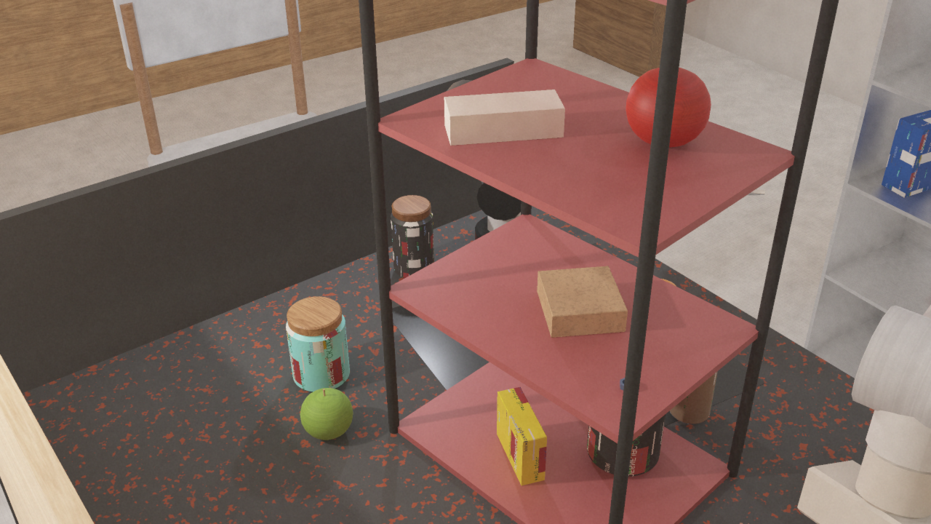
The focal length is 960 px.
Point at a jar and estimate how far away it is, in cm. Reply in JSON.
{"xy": [317, 343], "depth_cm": 125.5}
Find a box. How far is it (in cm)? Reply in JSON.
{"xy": [521, 436], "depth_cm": 112.0}
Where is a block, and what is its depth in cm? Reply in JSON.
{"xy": [504, 117], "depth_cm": 94.5}
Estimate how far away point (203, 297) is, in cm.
153.5
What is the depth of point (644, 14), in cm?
362.8
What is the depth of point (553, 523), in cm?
110.6
